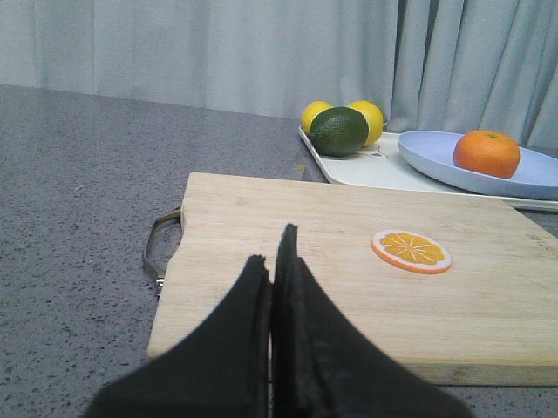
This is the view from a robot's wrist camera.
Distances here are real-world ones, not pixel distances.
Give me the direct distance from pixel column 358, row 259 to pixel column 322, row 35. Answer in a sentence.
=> As the crow flies, pixel column 358, row 259 to pixel column 322, row 35 is 529 mm.
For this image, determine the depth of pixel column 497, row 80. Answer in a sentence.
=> Pixel column 497, row 80 sits 793 mm from the camera.
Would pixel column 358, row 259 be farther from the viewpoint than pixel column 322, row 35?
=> no
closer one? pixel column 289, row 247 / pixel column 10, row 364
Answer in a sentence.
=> Looking at pixel column 289, row 247 and pixel column 10, row 364, the camera sits closer to pixel column 289, row 247.
